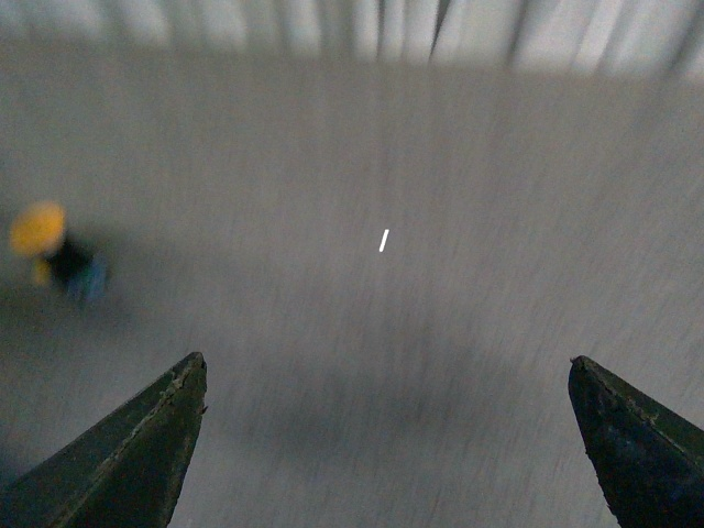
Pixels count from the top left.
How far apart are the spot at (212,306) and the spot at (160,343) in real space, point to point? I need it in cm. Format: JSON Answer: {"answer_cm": 4.6}
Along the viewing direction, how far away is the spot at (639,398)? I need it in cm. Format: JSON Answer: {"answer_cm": 8.2}
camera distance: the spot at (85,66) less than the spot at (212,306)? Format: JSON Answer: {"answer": false}
